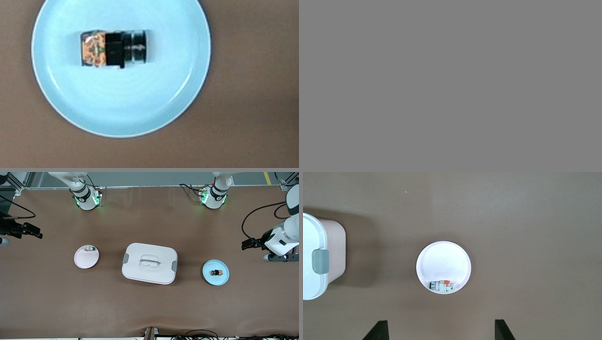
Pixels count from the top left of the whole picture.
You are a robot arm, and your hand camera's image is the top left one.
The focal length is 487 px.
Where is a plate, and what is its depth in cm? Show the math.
Position in the image: (122, 105)
Edge pixels: (32, 48), (210, 48)
Apparent size = 210 - 32 = 178 px
True size ~ 18.7 cm
Depth = focal length * true size / apparent size = 487 * 18.7 / 178 = 51.2 cm
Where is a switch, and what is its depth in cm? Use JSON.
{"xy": [110, 48], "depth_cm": 48.9}
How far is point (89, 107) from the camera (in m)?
0.532
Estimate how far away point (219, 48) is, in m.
0.521
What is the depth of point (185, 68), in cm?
52.0
